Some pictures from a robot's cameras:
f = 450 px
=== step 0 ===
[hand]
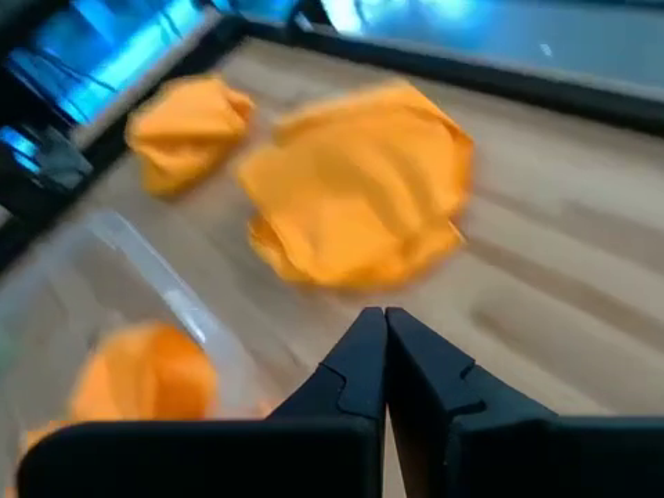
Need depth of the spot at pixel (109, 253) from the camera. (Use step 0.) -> 50.8 centimetres
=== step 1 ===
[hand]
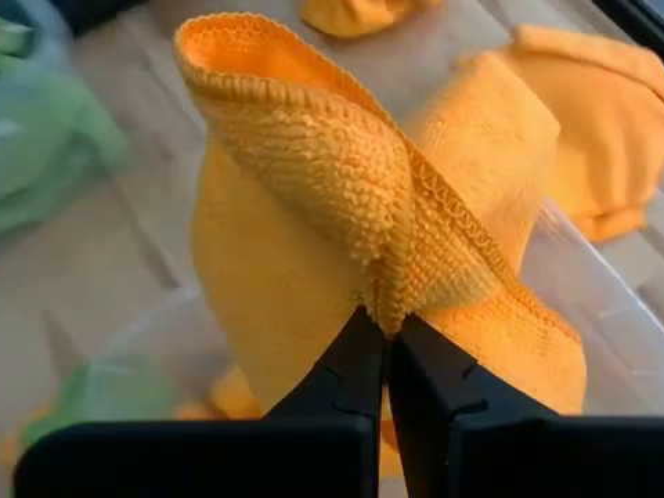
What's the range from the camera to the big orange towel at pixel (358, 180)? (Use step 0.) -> 35.7 centimetres
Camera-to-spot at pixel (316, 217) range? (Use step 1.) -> 10.3 centimetres
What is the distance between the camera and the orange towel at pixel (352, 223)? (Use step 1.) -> 9.8 centimetres
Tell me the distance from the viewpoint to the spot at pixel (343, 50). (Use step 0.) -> 52.0 centimetres
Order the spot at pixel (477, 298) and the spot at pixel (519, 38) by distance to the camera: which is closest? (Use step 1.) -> the spot at pixel (477, 298)
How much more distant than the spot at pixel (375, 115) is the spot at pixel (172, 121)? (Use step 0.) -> 12.2 centimetres
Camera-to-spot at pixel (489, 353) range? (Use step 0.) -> 27.9 centimetres
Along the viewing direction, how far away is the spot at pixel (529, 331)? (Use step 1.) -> 12.5 centimetres
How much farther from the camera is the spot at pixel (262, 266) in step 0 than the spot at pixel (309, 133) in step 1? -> 30.3 centimetres
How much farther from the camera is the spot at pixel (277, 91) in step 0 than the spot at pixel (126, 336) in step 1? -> 16.7 centimetres
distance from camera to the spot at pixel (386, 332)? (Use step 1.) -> 9.1 centimetres
